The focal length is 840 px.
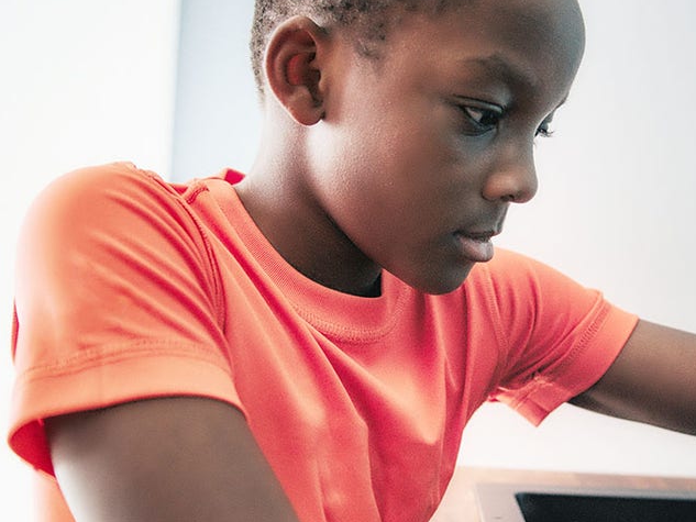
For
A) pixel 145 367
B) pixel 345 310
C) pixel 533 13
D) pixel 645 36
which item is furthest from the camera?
pixel 645 36

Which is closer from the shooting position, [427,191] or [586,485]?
[427,191]

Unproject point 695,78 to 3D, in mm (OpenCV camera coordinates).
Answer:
(538, -283, 1240)

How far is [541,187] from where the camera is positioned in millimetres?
1282

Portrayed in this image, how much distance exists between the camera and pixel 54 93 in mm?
910

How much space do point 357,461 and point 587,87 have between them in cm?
82

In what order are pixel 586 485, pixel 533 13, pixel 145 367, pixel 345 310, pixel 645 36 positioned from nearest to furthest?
1. pixel 145 367
2. pixel 533 13
3. pixel 345 310
4. pixel 586 485
5. pixel 645 36

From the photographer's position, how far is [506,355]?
0.83 metres

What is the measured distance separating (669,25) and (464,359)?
757mm

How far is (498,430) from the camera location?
1.29 meters

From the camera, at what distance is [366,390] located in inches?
26.7

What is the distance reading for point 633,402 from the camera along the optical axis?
31.9 inches

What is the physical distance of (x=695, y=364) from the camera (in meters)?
0.79

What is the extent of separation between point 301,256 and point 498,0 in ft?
0.87

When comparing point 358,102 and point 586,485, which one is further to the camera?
point 586,485

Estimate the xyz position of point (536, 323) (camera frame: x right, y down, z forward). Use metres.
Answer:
(0.19, 0.06, 0.84)

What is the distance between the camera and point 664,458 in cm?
129

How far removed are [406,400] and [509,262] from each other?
22 centimetres

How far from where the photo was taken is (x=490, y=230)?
625 millimetres

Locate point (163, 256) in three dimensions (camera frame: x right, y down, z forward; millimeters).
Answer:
(-115, -3, 544)

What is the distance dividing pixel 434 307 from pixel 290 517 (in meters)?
0.35

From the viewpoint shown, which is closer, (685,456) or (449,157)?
(449,157)

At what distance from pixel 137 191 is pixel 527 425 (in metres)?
0.89
